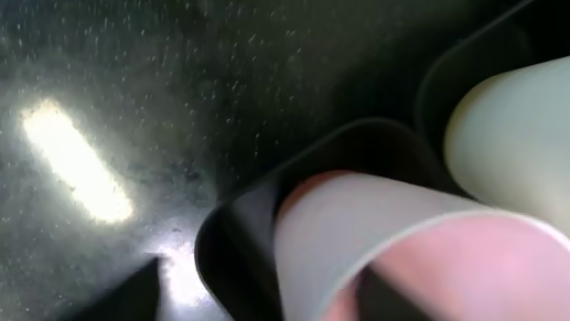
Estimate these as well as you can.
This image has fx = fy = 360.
**Question:** Would the hand remain short of the pale cup @ (536,127) following a 1.6cm forward move along its axis? Format: JSON
**Answer:** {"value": true}

**Question:** Work out how far left or right the pale cup @ (536,127) is from the claw. Answer in cm. A rough figure will do. Format: JSON Count left as positive.
**Answer:** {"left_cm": -8}

**Question:** Based on the wrist camera, what up or down move of the end effector aligns it with the pale cup @ (536,127), in cm? A rough figure will do. Format: JSON Count down as positive.
**Answer:** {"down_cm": -4}

